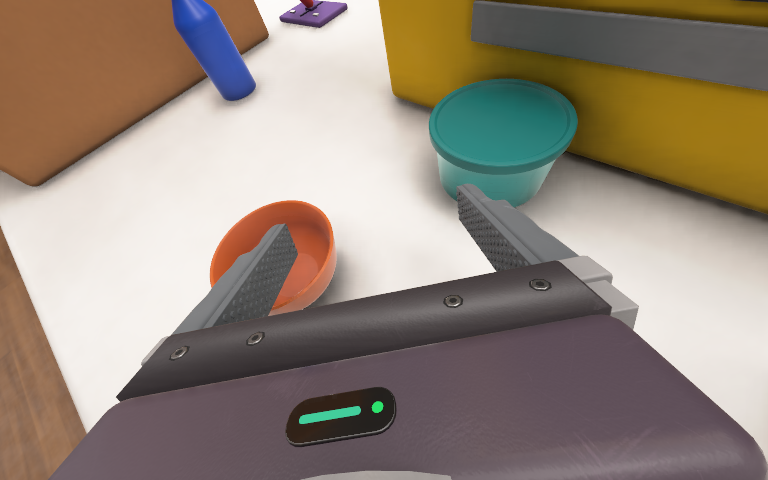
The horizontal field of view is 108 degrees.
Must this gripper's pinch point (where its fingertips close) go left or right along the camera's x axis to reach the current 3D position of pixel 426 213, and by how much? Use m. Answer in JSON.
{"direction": "right", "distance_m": 0.048}

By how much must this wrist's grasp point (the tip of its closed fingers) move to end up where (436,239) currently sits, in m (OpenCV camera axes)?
(0.055, 0.012, 0.071)

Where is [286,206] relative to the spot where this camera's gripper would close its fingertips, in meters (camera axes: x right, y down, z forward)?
(-0.078, -0.017, 0.061)

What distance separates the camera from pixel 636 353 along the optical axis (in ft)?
0.153

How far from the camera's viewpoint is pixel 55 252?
33.8 cm

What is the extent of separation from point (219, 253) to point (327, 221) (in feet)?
0.302

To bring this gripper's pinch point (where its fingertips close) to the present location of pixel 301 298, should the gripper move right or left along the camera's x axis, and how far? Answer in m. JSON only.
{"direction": "left", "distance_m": 0.051}

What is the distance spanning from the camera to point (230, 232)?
0.236 meters

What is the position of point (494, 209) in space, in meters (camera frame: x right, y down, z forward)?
(0.052, -0.014, 0.133)

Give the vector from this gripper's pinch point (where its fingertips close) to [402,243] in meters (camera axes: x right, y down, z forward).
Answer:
(0.024, 0.015, 0.075)

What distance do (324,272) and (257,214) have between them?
0.091 metres

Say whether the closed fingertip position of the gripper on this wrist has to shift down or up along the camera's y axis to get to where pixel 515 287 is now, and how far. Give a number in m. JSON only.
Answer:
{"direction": "down", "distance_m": 0.023}

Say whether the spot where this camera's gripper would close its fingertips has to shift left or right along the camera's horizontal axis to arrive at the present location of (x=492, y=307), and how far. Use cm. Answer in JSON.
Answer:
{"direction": "right", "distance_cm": 3.1}

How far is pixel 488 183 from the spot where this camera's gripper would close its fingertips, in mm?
107

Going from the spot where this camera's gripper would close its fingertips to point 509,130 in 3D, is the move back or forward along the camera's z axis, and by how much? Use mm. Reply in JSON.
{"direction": "forward", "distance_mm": 39}

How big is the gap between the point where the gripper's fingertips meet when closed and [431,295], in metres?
0.118

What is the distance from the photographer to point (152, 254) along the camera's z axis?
0.308m

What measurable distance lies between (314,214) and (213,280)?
0.298 ft

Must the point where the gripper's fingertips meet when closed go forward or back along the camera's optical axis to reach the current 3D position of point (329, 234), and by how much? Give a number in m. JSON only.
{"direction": "forward", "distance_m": 0.031}

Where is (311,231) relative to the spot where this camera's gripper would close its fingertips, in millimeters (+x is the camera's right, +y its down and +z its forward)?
(-60, 4, 75)
